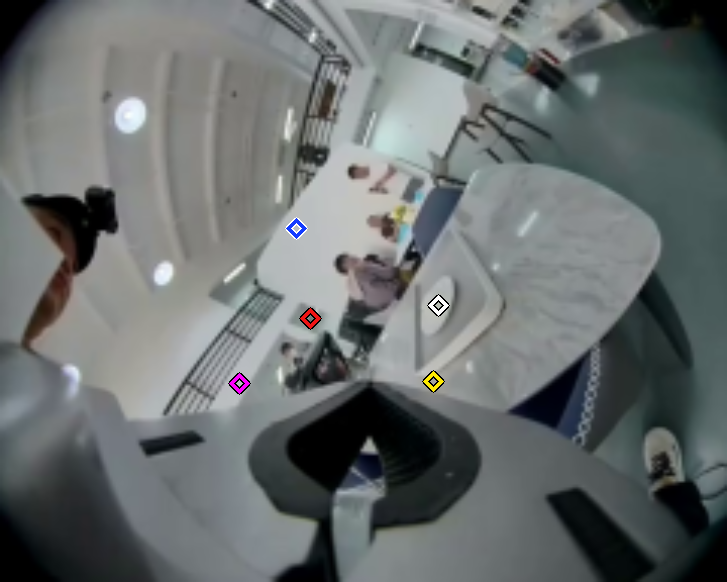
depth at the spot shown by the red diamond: 543 centimetres
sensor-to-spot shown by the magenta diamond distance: 320 centimetres
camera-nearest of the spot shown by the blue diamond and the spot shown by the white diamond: the spot shown by the white diamond
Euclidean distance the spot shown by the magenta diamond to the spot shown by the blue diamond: 334 centimetres
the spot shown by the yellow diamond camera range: 36 centimetres
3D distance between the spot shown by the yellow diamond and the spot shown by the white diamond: 18 centimetres
